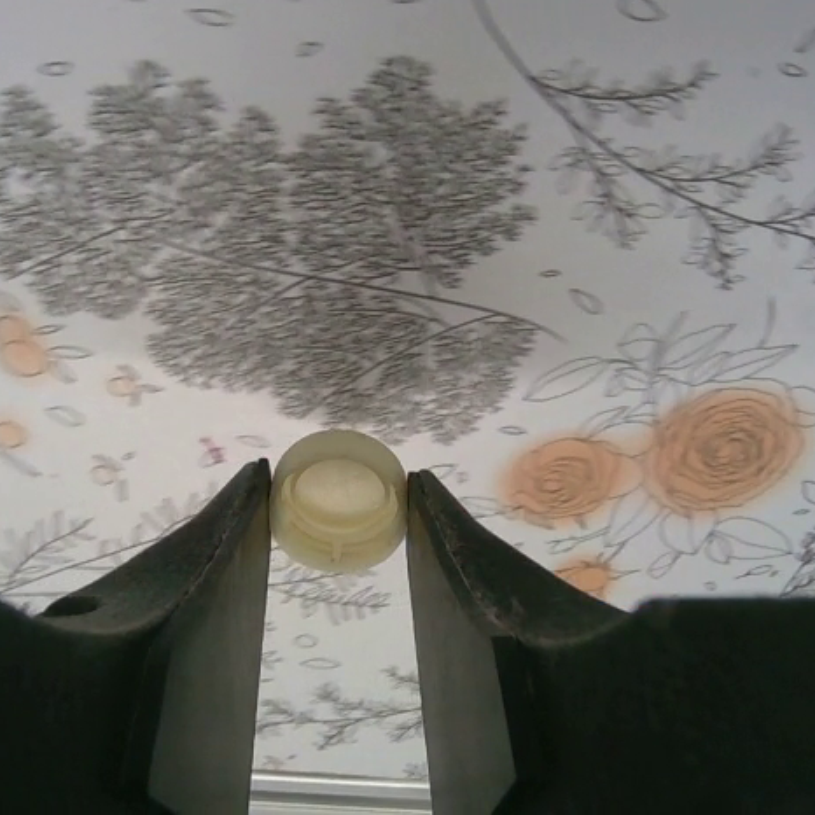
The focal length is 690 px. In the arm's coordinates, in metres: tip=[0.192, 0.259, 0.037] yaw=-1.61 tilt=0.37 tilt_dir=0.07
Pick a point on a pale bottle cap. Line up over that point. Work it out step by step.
Pale bottle cap: pixel (340, 497)
Where the gripper would land: (339, 480)
Gap right in the picture ~ 0.000 m
Gap up in the picture ~ 0.002 m
Picture right, in the arm's axes = (cos(yaw), sin(yaw)) = (cos(-1.61), sin(-1.61)) = (-0.039, -0.999)
Picture up, in the arm's axes = (-sin(yaw), cos(yaw)) = (0.999, -0.039)
Move = gap right * picture right + gap up * picture up = 0.000 * (-0.039, -0.999) + 0.002 * (0.999, -0.039) = (0.002, 0.000) m
Goal = tip + move = (0.192, 0.259) + (0.002, 0.000) = (0.194, 0.259) m
Distance to move = sqrt(0.002**2 + 0.000**2) = 0.002 m
Already lined up (within 0.02 m)? 0.002 < 0.02, so yes
